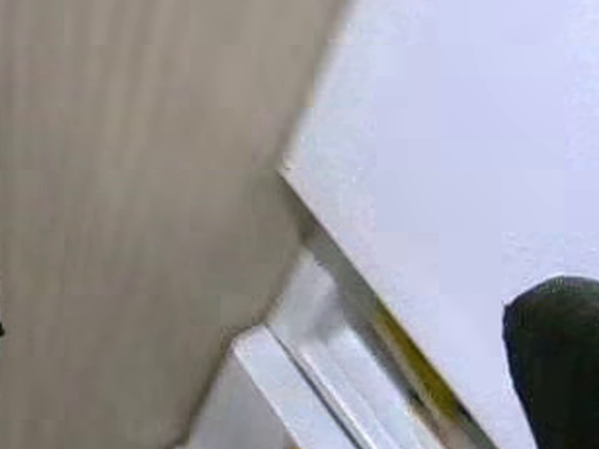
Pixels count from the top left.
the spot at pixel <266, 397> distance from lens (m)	0.44
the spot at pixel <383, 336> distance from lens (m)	0.40
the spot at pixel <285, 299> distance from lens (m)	0.41
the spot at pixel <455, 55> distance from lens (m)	0.26
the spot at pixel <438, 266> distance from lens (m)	0.29
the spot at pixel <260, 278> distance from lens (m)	0.39
